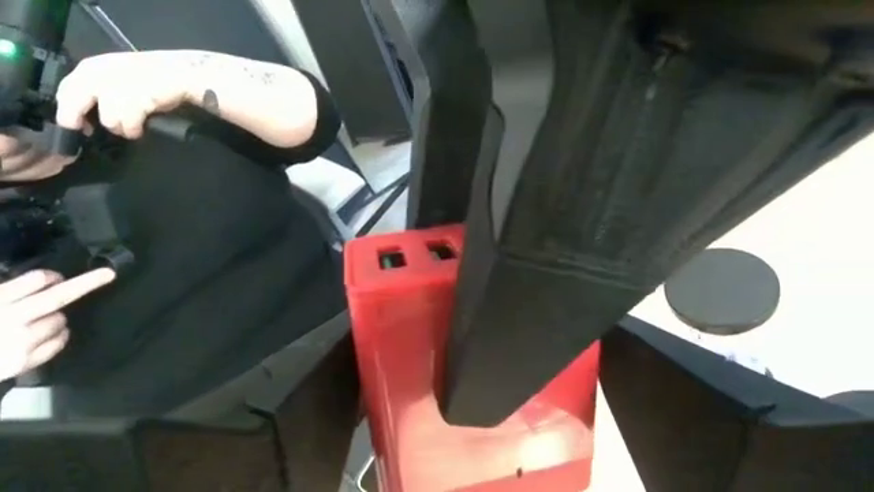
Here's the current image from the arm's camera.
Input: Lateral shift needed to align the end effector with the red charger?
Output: right by 0.8 centimeters
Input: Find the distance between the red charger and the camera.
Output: 9.9 centimeters
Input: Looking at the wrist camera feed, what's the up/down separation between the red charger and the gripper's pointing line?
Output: down by 2.3 centimeters
